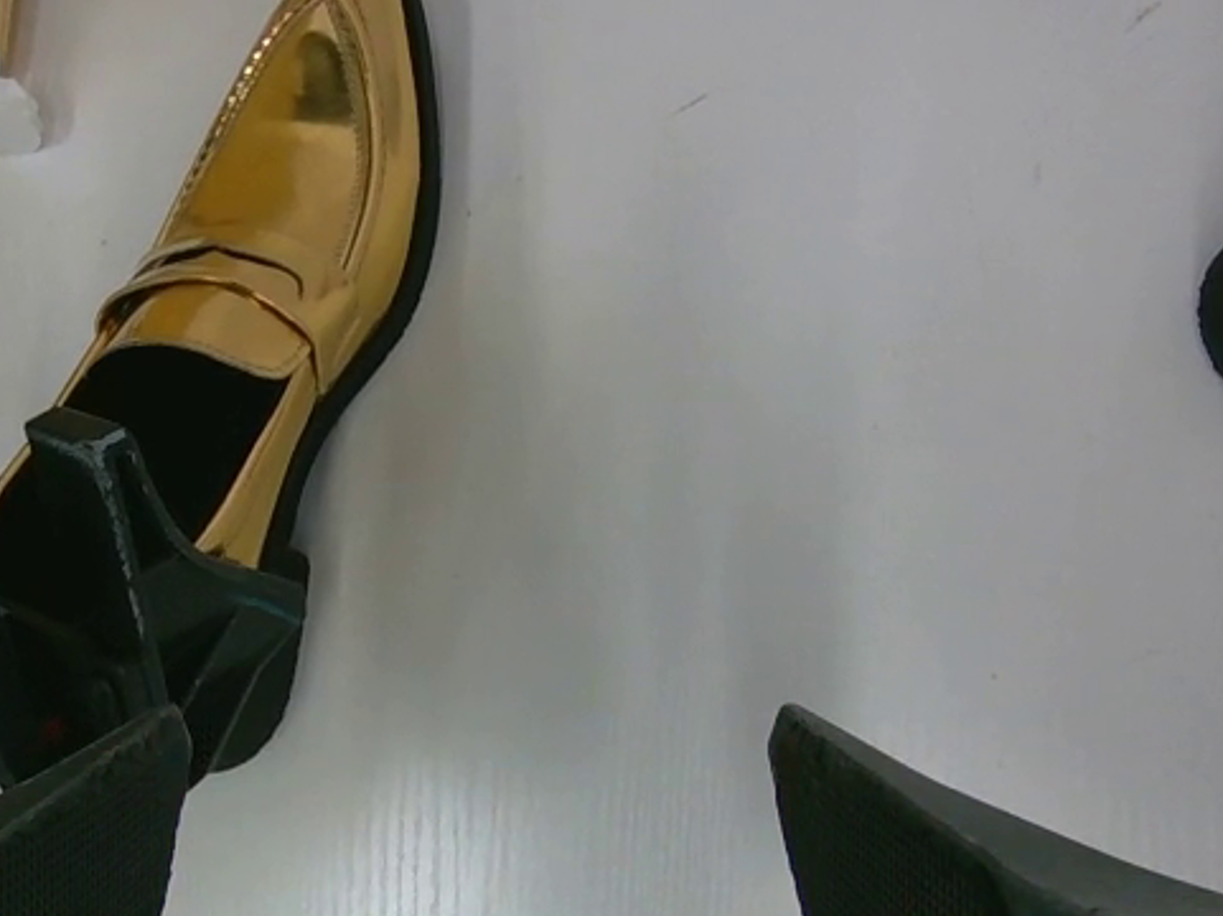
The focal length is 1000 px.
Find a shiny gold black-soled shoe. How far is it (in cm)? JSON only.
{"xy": [278, 281], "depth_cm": 29.4}
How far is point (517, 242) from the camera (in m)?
0.344
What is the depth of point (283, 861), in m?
0.338
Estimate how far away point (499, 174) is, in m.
0.349
